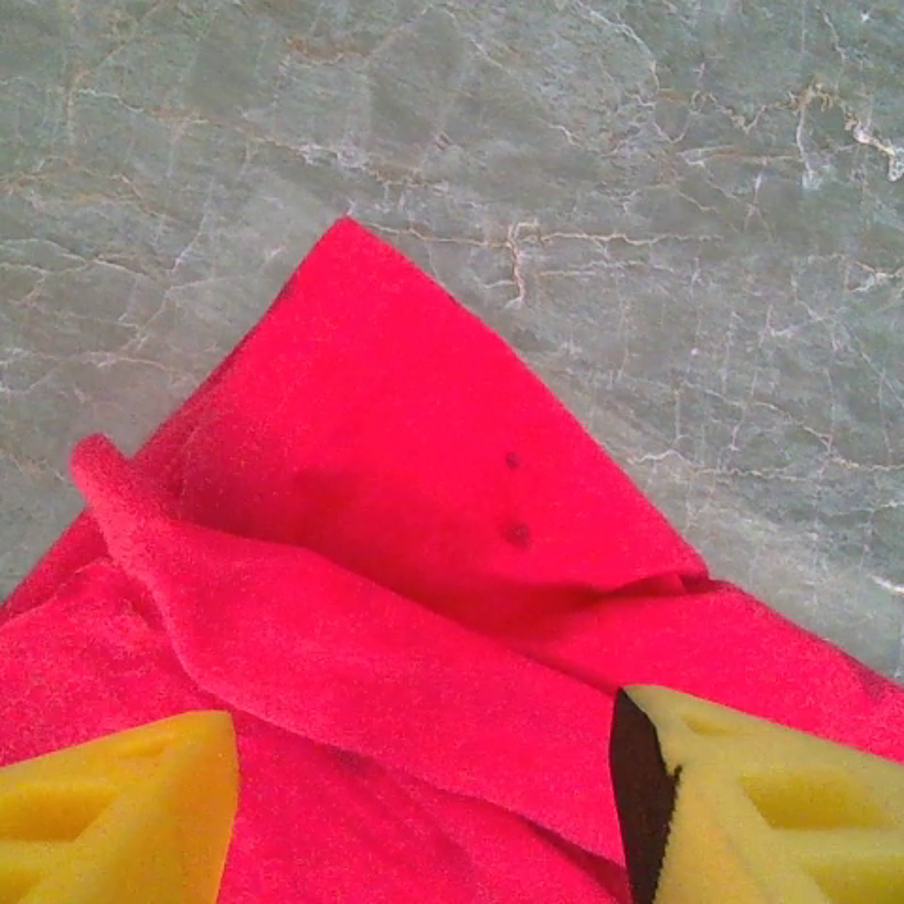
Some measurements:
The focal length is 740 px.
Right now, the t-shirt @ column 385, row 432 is 0.10 meters from the gripper tips.
